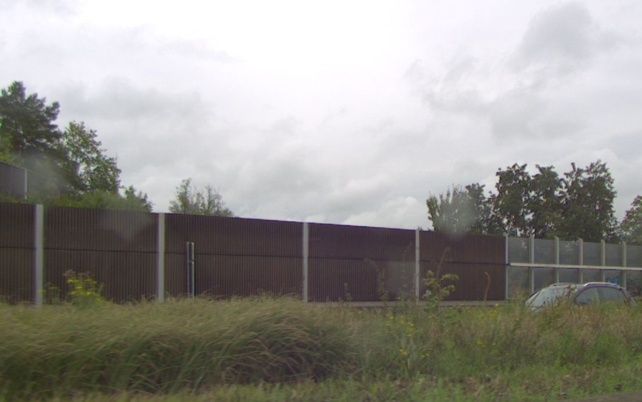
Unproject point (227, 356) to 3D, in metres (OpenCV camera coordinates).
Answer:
(-0.55, 0.88, 3.55)

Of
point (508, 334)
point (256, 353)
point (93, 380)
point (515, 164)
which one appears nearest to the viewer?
point (93, 380)

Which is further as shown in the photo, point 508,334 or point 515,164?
point 515,164

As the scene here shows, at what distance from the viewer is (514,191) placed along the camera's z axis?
6346 centimetres

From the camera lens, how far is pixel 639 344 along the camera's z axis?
590 centimetres

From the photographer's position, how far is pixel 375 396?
319 centimetres

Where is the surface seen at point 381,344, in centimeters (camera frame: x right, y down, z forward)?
(43, 98, 426)

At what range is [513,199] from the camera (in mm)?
63327

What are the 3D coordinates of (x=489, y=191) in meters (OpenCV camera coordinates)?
(18.53, -0.99, 67.25)

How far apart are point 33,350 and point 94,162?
219ft

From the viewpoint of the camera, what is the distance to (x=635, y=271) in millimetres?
37564

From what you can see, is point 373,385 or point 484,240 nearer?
point 373,385

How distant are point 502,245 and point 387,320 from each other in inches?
1098

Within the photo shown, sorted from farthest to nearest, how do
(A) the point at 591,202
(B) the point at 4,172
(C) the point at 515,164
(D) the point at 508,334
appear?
(C) the point at 515,164 > (A) the point at 591,202 > (B) the point at 4,172 > (D) the point at 508,334

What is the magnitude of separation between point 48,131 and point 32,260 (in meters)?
32.4

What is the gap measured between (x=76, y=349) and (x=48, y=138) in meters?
52.2

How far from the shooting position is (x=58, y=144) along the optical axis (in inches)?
2361

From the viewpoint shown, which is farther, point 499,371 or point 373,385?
point 499,371

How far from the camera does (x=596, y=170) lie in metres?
63.7

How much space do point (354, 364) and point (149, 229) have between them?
19.4 m

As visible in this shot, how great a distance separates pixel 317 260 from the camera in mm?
25775

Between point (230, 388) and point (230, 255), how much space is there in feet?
67.8

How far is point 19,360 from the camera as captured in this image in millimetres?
3113
